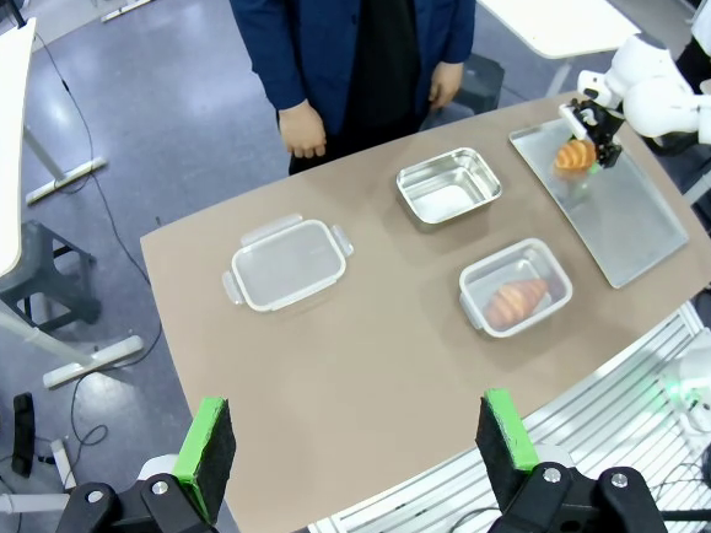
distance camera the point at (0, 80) Approximately 1037 mm
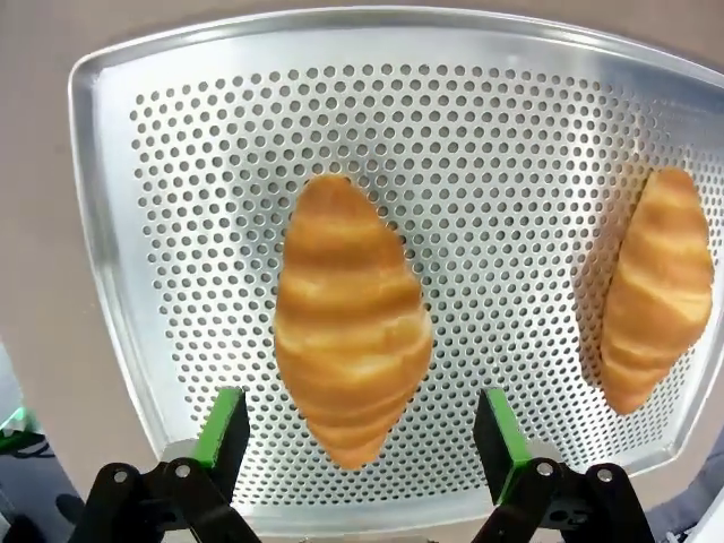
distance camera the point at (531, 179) Approximately 183 mm
